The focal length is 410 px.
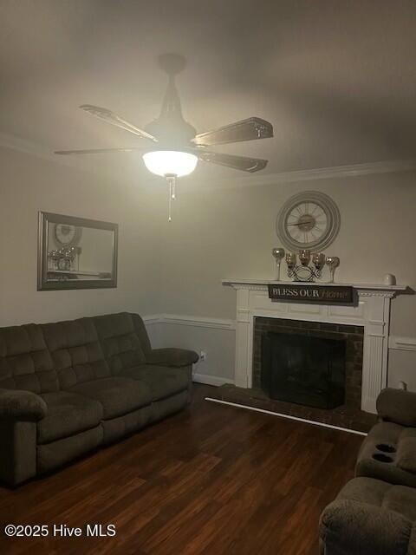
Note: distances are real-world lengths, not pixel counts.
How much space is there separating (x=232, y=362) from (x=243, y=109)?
3.12 metres

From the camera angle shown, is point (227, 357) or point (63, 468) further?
point (227, 357)

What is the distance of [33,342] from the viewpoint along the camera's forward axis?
11.5 ft

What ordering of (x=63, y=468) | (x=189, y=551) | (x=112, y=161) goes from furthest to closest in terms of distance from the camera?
(x=112, y=161) → (x=63, y=468) → (x=189, y=551)

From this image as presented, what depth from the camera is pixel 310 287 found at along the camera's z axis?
14.3 feet

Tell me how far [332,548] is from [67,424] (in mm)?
1954

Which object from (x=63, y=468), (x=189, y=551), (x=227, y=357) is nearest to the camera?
(x=189, y=551)

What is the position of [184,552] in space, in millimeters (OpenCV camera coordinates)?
(-124, 1436, 2152)

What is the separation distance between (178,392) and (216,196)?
243 centimetres

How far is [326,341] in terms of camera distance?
4.42 m

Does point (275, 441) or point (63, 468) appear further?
point (275, 441)

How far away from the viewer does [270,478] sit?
2959 millimetres

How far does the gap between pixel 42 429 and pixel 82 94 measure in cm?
223

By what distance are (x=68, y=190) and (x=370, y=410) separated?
378 cm

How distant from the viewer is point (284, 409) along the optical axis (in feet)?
13.9

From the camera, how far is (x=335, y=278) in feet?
14.4

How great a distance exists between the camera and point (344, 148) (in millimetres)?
3684

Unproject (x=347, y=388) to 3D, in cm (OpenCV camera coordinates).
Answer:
(146, 117, 432)

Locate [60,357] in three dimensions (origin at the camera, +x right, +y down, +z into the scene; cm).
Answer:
(-132, 71, 367)

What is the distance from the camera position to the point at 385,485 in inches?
82.4

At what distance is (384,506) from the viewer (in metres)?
1.88

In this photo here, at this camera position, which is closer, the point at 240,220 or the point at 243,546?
the point at 243,546

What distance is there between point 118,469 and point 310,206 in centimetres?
321
